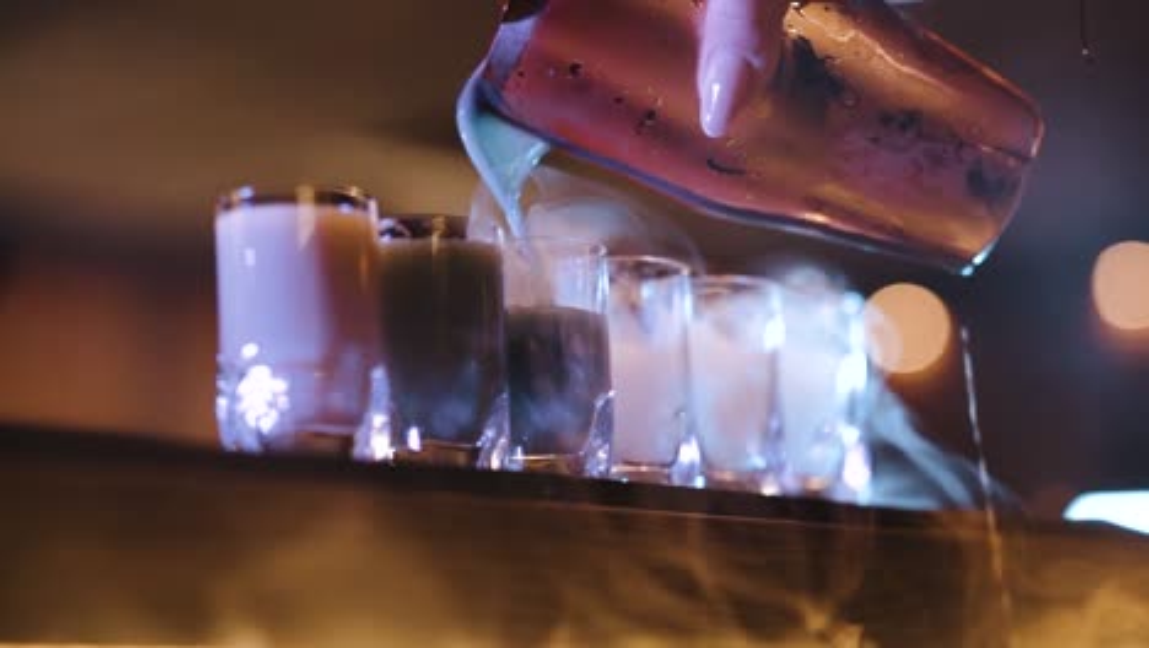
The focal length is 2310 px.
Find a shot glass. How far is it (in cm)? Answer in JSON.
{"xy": [293, 317], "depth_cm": 61.9}
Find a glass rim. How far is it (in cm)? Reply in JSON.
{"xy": [298, 197], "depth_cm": 62.6}
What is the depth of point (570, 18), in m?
0.721
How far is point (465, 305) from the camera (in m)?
0.665
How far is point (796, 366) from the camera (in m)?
0.840
